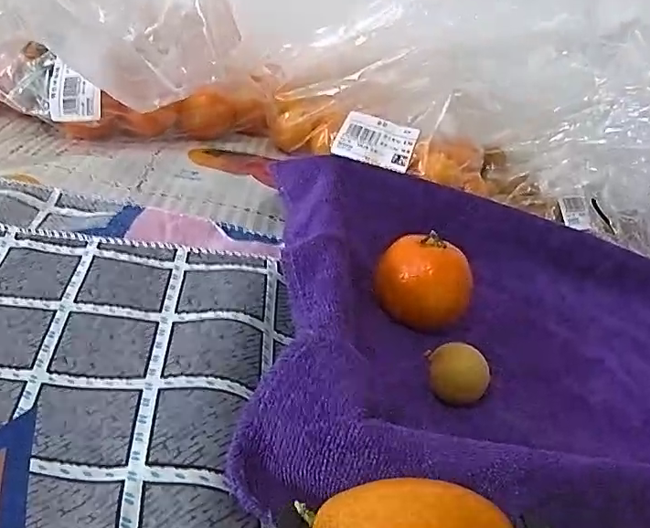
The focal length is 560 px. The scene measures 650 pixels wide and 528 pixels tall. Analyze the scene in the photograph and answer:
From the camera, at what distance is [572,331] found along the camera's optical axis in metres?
0.287

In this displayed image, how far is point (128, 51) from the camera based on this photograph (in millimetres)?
281

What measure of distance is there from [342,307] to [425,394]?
2.06 inches

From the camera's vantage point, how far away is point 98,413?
0.165m

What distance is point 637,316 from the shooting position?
1.076ft

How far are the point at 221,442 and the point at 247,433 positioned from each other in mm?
14

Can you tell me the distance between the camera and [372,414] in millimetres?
147

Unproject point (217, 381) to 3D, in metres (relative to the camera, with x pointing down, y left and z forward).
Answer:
(0.038, 0.036, 0.183)

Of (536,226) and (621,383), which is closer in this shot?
(621,383)

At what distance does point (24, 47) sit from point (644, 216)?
0.451 meters

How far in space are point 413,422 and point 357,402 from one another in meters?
0.058

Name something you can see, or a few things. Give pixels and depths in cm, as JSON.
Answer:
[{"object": "purple towel-lined tray", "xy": [570, 480], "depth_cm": 14.9}, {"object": "small brownish fruit", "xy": [460, 373], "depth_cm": 20.1}, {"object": "mandarin", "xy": [423, 281], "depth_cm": 23.1}]

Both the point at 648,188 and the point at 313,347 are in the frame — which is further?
the point at 648,188

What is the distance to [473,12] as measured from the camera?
37.5cm

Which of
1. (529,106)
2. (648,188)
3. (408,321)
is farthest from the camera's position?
(529,106)

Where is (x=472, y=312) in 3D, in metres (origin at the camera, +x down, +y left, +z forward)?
(0.023, -0.072, 0.271)

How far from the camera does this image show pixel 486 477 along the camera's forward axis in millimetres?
145

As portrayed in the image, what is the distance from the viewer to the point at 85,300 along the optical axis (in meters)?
0.209
